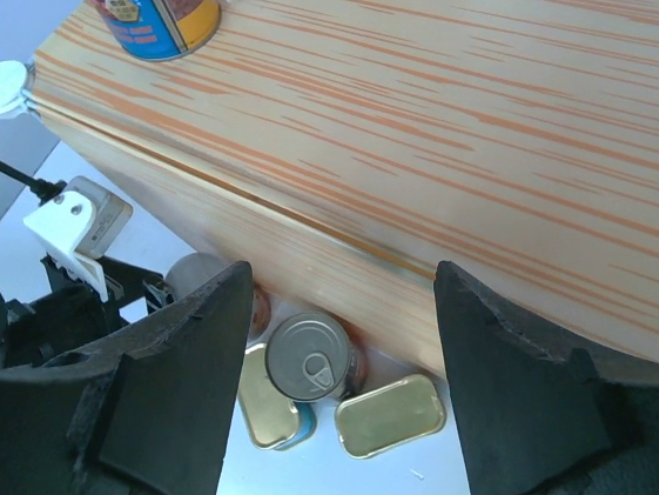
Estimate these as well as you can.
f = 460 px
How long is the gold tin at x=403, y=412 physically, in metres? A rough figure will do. 0.10m.
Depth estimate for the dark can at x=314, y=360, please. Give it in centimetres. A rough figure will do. 39cm.
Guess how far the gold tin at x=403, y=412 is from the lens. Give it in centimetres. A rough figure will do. 41cm.
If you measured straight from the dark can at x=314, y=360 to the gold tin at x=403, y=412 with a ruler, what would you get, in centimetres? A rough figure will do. 10cm.
